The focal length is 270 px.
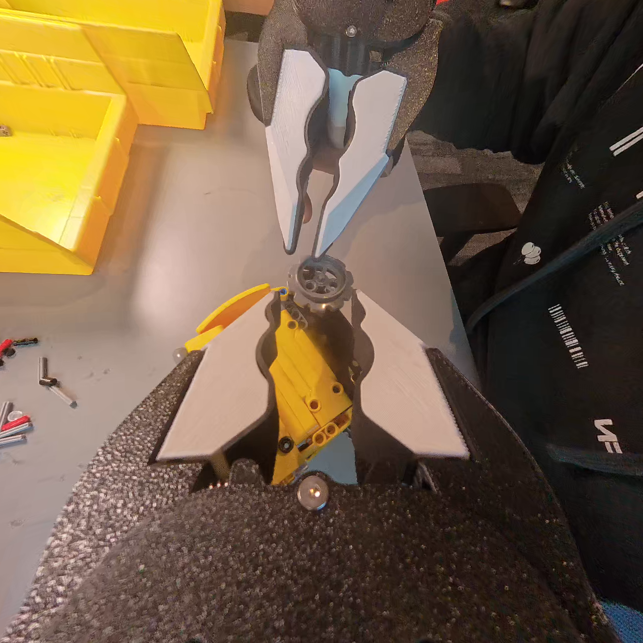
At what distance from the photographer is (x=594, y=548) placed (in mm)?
192

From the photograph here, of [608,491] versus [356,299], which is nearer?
[356,299]

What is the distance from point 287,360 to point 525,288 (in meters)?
0.220

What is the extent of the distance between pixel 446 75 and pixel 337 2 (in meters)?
0.161

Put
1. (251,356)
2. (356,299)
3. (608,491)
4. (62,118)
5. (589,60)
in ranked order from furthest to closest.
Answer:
(62,118) > (589,60) > (608,491) > (356,299) > (251,356)

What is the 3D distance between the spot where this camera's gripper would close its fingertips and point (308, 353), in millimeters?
36

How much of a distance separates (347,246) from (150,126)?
0.300m

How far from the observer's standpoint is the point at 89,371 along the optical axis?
0.239 metres

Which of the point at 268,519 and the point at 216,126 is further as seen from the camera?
the point at 216,126

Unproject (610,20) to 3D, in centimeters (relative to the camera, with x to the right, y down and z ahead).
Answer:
(22.4, -23.3, 20.9)

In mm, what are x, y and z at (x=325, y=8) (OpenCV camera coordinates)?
(2, -157, 135)

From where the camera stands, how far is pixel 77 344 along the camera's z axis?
9.66 inches

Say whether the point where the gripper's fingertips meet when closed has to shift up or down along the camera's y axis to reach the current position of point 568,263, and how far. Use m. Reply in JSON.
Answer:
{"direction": "up", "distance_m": 0.029}

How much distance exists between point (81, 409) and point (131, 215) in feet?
0.673

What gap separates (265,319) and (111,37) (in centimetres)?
35.5

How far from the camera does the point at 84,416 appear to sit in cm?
22.6

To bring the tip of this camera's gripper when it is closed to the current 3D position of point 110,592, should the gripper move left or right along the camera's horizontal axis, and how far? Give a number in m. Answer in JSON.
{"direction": "left", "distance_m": 0.031}

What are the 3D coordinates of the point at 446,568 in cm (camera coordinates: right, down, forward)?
(2.0, 3.9, 4.3)

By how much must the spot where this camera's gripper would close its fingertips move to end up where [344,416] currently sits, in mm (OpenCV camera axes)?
(13, 69, 3)

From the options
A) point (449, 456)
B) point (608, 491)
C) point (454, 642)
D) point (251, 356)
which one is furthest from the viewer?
point (608, 491)

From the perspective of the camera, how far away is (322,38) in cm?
14.1

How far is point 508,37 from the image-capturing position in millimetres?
243

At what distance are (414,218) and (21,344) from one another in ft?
1.405

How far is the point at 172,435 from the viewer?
6.6cm

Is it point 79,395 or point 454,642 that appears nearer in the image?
point 454,642

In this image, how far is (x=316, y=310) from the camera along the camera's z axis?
15.3cm

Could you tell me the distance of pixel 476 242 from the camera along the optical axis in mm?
1257
